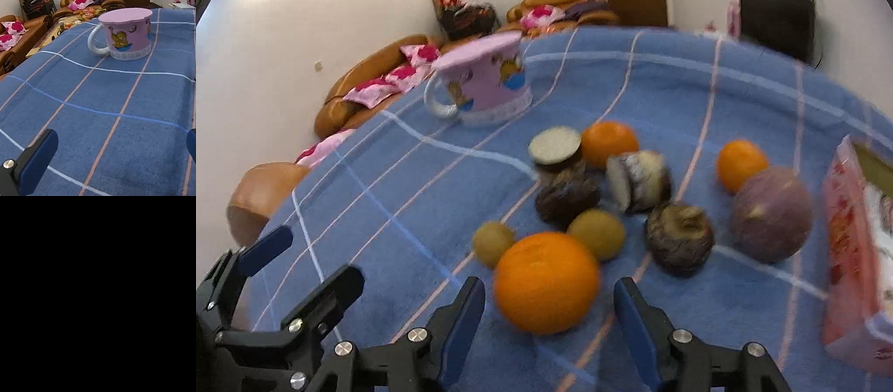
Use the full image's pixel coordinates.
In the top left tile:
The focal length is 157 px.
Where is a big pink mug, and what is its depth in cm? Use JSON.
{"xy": [126, 34], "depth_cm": 25.1}
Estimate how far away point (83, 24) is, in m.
0.42
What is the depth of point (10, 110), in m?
0.19
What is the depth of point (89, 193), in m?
0.11
